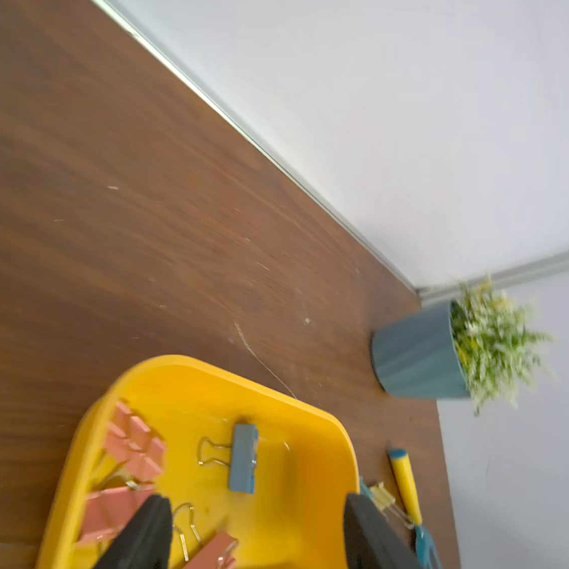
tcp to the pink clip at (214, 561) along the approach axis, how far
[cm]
8.0 centimeters
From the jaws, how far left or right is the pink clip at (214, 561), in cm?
Left by 2.9 centimeters
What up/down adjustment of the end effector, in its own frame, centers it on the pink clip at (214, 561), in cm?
Down by 17.4 centimeters
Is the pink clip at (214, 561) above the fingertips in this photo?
No
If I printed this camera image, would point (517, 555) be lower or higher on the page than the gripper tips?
Lower
